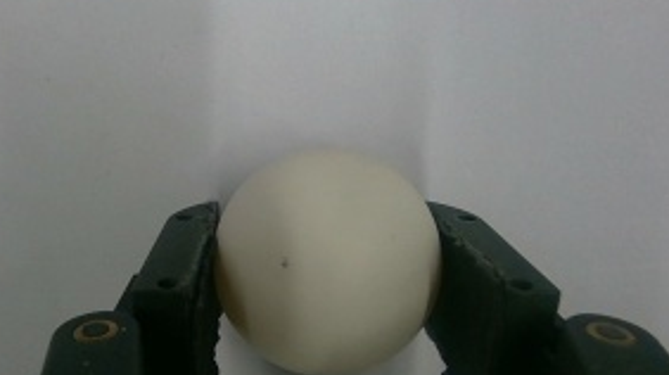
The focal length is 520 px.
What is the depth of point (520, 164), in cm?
11.1
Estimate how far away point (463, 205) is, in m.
0.114
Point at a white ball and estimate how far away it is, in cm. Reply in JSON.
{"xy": [328, 264], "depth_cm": 7.0}
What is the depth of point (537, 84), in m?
0.107
